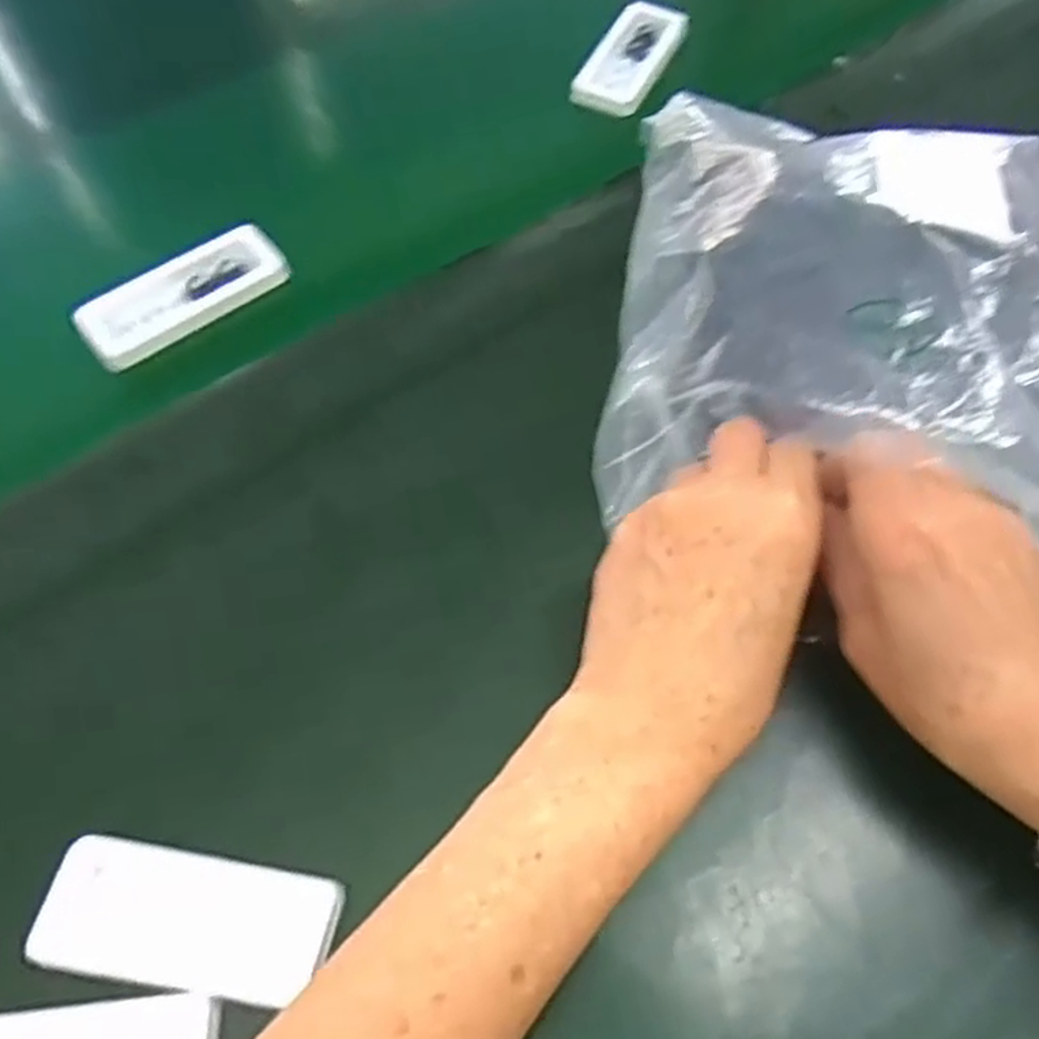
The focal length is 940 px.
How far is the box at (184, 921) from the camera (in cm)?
29.1
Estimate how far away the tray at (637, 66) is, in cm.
53.2
